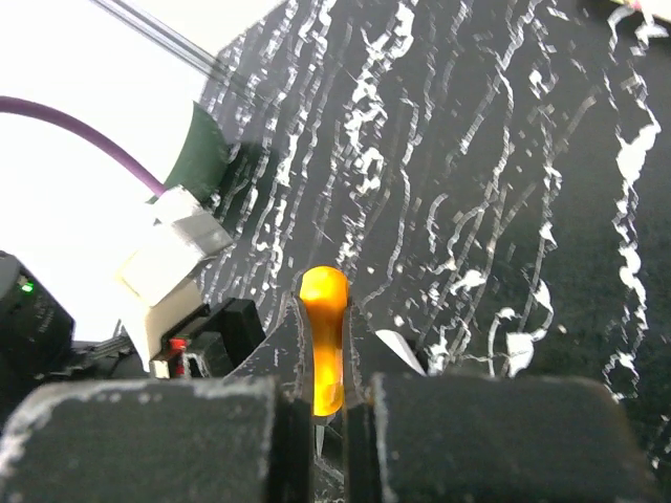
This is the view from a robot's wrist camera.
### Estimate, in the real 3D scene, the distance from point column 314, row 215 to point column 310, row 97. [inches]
6.3 inches

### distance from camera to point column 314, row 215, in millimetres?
375 millimetres

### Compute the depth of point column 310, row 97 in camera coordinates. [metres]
0.455 metres

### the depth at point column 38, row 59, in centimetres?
64.5 centimetres

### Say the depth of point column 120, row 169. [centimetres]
72.2 centimetres

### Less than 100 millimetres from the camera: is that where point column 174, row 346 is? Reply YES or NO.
NO

